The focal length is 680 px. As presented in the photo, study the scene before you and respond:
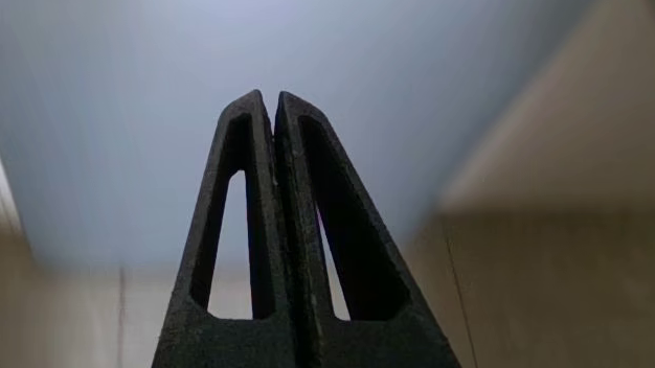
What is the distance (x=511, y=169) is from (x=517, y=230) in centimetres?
25.2

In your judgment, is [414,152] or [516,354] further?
[516,354]

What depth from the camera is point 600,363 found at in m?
1.320

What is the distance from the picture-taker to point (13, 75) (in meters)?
0.658

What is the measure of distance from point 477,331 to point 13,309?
81.8cm

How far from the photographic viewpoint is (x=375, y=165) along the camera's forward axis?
93.5 centimetres

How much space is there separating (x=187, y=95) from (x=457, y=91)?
312 millimetres

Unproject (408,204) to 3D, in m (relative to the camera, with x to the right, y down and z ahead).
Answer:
(0.117, 0.029, 1.063)

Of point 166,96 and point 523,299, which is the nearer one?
point 166,96

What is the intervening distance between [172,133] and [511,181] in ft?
2.158

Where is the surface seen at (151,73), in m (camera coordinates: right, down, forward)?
(-0.186, -0.116, 0.691)

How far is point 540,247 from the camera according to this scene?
4.604ft

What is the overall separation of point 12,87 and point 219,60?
0.735ft

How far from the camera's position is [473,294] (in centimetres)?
132.3

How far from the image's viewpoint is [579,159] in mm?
1187

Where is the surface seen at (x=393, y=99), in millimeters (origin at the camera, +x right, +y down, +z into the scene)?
(74, -99, 809)

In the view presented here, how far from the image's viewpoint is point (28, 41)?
618 mm

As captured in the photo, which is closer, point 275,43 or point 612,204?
point 275,43

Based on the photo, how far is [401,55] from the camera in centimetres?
73.9

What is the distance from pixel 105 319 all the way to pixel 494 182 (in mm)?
706

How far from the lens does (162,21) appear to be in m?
0.628
